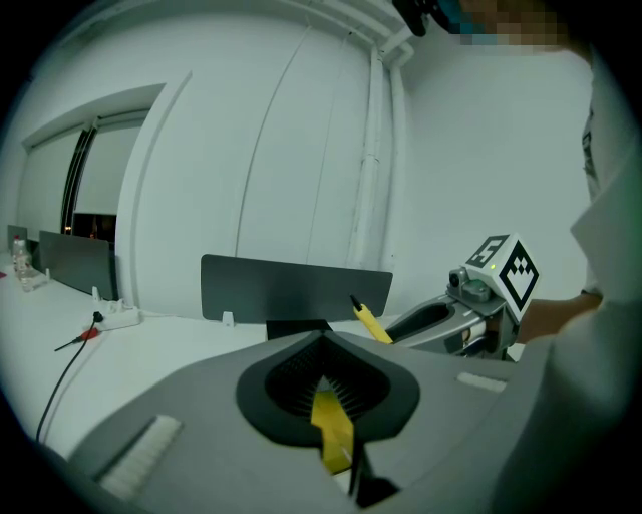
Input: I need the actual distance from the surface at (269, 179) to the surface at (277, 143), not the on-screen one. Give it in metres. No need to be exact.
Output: 0.18 m
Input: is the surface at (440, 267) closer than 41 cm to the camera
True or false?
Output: False
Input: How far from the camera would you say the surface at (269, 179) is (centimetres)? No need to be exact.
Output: 57 cm
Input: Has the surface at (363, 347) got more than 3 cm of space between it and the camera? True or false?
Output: True
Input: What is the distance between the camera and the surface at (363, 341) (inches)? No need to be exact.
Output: 3 in
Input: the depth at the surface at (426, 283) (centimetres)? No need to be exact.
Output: 76 cm
